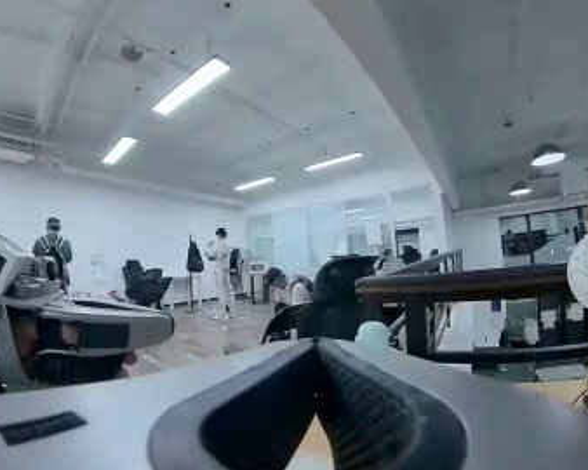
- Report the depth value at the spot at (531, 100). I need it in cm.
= 274.8
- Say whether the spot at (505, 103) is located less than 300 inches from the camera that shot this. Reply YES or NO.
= YES
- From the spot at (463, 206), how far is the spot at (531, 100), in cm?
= 331.5
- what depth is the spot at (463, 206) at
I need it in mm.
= 5710
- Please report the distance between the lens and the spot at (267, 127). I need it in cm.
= 449.2
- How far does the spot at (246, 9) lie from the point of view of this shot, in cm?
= 217.6
